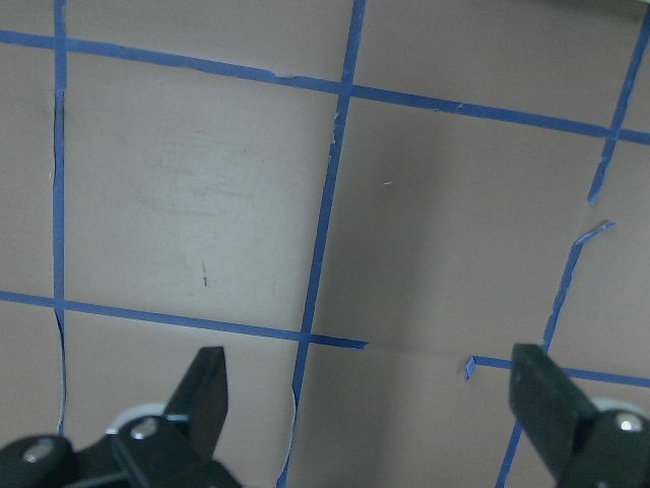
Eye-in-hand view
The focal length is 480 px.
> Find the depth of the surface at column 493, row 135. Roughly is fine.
41 cm
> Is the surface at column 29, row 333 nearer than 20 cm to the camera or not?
nope
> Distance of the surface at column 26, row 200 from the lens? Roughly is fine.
42 cm
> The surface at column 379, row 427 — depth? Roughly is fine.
50 cm
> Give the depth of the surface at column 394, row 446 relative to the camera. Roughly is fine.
51 cm
